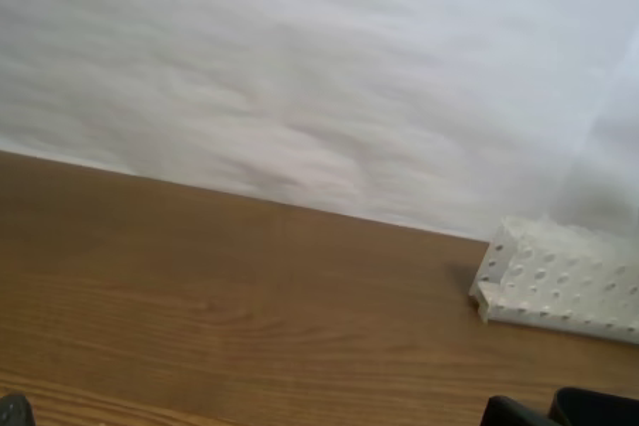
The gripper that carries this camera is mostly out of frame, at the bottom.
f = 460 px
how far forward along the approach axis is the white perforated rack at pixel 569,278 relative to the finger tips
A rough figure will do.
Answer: 12 in.
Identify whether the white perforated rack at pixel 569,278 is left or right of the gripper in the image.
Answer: Right.
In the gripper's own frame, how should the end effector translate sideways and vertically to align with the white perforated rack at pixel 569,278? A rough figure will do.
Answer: 11 in to the right, 5 in down.
